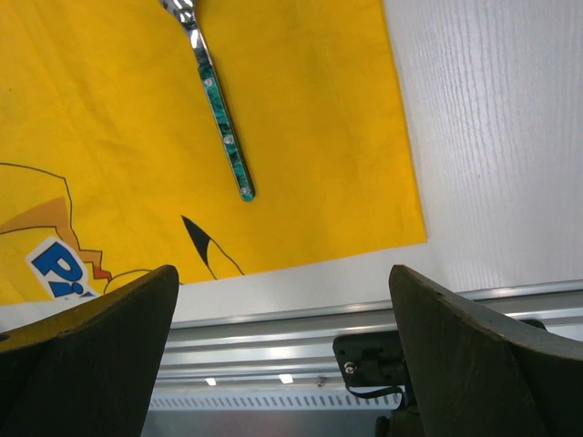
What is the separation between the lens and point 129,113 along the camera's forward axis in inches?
12.08

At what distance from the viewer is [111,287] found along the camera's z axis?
0.418 m

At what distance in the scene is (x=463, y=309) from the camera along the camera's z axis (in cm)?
9.6

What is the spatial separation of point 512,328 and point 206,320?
0.376 metres

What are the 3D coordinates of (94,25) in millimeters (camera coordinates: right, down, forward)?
(-155, -154, 278)

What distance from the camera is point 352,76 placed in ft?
0.847

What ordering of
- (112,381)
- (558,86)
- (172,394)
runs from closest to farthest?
(112,381)
(558,86)
(172,394)

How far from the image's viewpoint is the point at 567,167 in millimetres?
259

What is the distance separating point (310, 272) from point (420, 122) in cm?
17.0

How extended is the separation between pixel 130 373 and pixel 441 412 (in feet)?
0.297

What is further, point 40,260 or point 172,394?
point 172,394

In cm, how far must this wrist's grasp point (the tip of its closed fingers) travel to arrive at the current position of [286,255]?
19.7

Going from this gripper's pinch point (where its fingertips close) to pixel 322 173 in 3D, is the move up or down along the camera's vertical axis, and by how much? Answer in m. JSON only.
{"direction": "up", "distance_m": 0.060}

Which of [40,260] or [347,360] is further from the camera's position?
[40,260]

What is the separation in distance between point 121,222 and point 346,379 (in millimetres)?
295

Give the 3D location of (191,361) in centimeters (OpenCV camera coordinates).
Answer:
(-12.8, 18.0, 45.6)

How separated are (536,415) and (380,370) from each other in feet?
1.143

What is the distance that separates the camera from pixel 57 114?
1.055 feet

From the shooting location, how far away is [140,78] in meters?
0.291

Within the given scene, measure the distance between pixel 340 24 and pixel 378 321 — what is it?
0.890 feet

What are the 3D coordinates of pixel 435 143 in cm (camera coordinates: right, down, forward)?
(11.0, -5.9, 27.0)

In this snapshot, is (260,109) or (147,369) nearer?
(147,369)

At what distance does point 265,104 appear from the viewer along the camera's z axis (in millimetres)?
280

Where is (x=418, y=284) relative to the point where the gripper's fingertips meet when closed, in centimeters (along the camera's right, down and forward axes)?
(4.6, 0.1, -3.0)

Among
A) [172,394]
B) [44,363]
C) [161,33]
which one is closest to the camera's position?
[44,363]

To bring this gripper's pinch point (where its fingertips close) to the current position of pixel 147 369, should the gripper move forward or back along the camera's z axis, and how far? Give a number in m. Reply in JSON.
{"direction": "back", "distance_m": 0.033}

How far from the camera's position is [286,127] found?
286 millimetres
